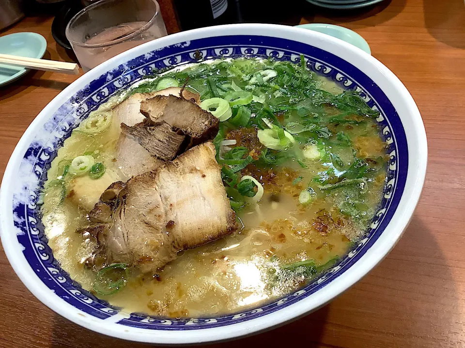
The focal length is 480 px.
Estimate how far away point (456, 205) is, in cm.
28.0
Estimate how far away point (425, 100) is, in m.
0.34
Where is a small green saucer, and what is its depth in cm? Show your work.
Pixel: (339, 34)
Edge pixels: (298, 25), (369, 46)
Span in the image = √((369 − 298)² + (46 − 25)²) = 74 px
Physical span ≈ 6.0 cm
Depth = focal length × physical span ÷ span in the image = 480 × 6.0 ÷ 74 = 38.9 cm
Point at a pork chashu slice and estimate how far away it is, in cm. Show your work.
Pixel: (166, 211)
Edge pixels: (102, 249), (220, 180)
Span in the image = √((220 − 102)² + (249 − 180)²) = 137 px
Physical span ≈ 6.9 cm
Depth = focal length × physical span ÷ span in the image = 480 × 6.9 ÷ 137 = 24.2 cm
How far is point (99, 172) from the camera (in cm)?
28.3
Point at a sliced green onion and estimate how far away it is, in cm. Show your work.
Pixel: (275, 138)
Edge pixels: (256, 135), (294, 141)
Span in the image = √((294 − 256)² + (141 − 135)²) = 38 px
Physical span ≈ 2.3 cm
Depth = focal length × physical span ÷ span in the image = 480 × 2.3 ÷ 38 = 29.1 cm
